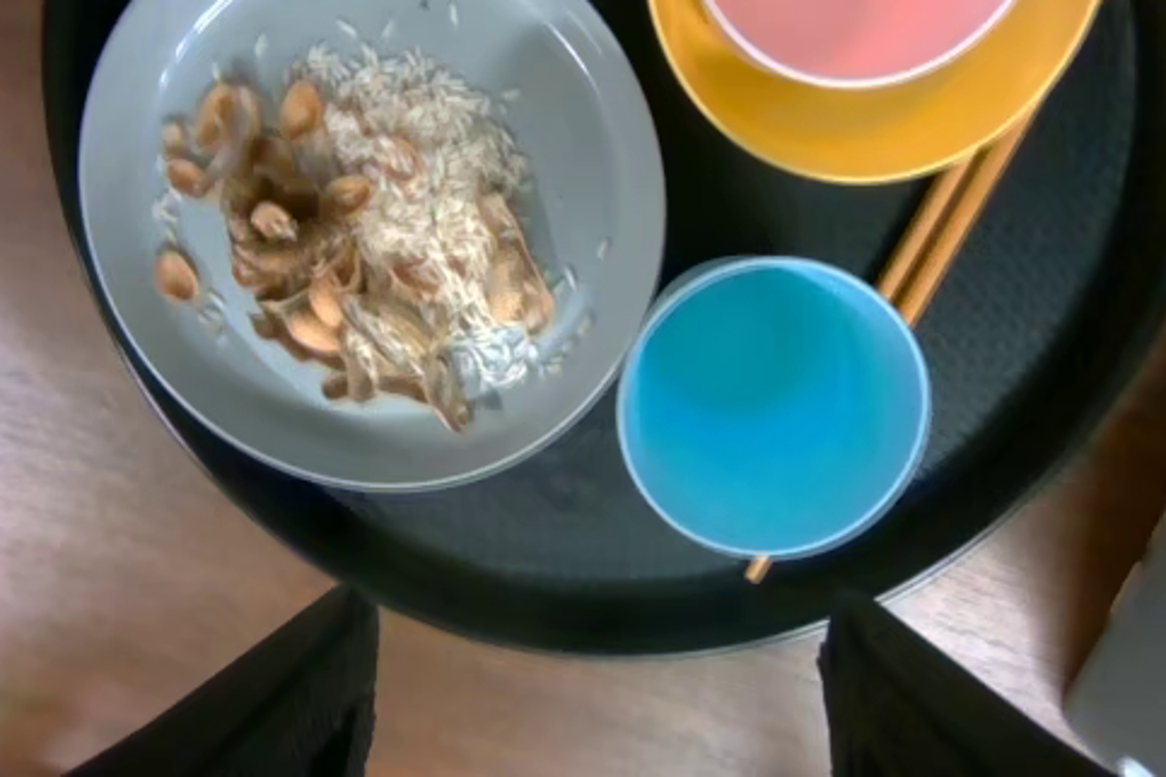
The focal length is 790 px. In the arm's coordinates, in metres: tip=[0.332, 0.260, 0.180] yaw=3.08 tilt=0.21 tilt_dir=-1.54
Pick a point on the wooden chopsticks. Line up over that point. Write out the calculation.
Wooden chopsticks: pixel (964, 213)
Going straight down, the gripper lands at: (607, 333)
Gap right in the picture ≈ 0.118 m
Gap up in the picture ≈ 0.040 m
Picture right, in the arm's axes = (cos(yaw), sin(yaw)) = (cos(3.08), sin(3.08)) = (-0.998, 0.062)
Picture up, in the arm's axes = (-sin(yaw), cos(yaw)) = (-0.062, -0.998)
Move = gap right × picture right + gap up × picture up = 0.118 × (-0.998, 0.062) + 0.040 × (-0.062, -0.998) = (-0.120, -0.033) m
Goal = tip + move = (0.332, 0.260) + (-0.120, -0.033) = (0.212, 0.227) m
Length of the move = √((-0.120)² + (-0.033)²) = 0.124 m
Lined up before moving (within 0.02 m)? 0.124 ≥ 0.02, so no
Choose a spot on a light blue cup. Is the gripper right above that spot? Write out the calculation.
Light blue cup: pixel (768, 401)
Going straight down, the gripper lands at: (607, 333)
Gap right in the picture ≈ 0.057 m
Gap up in the picture ≈ -0.026 m
Picture right, in the arm's axes = (cos(yaw), sin(yaw)) = (cos(3.08), sin(3.08)) = (-0.998, 0.062)
Picture up, in the arm's axes = (-sin(yaw), cos(yaw)) = (-0.062, -0.998)
Move = gap right × picture right + gap up × picture up = 0.057 × (-0.998, 0.062) + (-0.026) × (-0.062, -0.998) = (-0.055, 0.029) m
Goal = tip + move = (0.332, 0.260) + (-0.055, 0.029) = (0.277, 0.289) m
Length of the move = √((-0.055)² + 0.029²) = 0.062 m
Lined up (within 0.02 m)? 0.062 ≥ 0.02, so no
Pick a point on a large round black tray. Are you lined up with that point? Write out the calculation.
Large round black tray: pixel (529, 565)
Going straight down, the gripper lands at: (607, 333)
Gap right in the picture ≈ -0.029 m
Gap up in the picture ≈ -0.095 m
Picture right, in the arm's axes = (cos(yaw), sin(yaw)) = (cos(3.08), sin(3.08)) = (-0.998, 0.062)
Picture up, in the arm's axes = (-sin(yaw), cos(yaw)) = (-0.062, -0.998)
Move = gap right × picture right + gap up × picture up = -0.029 × (-0.998, 0.062) + (-0.095) × (-0.062, -0.998) = (0.035, 0.093) m
Goal = tip + move = (0.332, 0.260) + (0.035, 0.093) = (0.367, 0.353) m
Length of the move = √(0.035² + 0.093²) = 0.099 m
Lined up (within 0.02 m)? 0.099 ≥ 0.02, so no
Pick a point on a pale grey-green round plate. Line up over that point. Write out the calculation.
Pale grey-green round plate: pixel (614, 174)
Going straight down, the gripper lands at: (607, 333)
Gap right in the picture ≈ 0.002 m
Gap up in the picture ≈ 0.052 m
Picture right, in the arm's axes = (cos(yaw), sin(yaw)) = (cos(3.08), sin(3.08)) = (-0.998, 0.062)
Picture up, in the arm's axes = (-sin(yaw), cos(yaw)) = (-0.062, -0.998)
Move = gap right × picture right + gap up × picture up = 0.002 × (-0.998, 0.062) + 0.052 × (-0.062, -0.998) = (-0.005, -0.052) m
Goal = tip + move = (0.332, 0.260) + (-0.005, -0.052) = (0.327, 0.208) m
Length of the move = √((-0.005)² + (-0.052)²) = 0.052 m
Lined up before moving (within 0.02 m)? 0.052 ≥ 0.02, so no
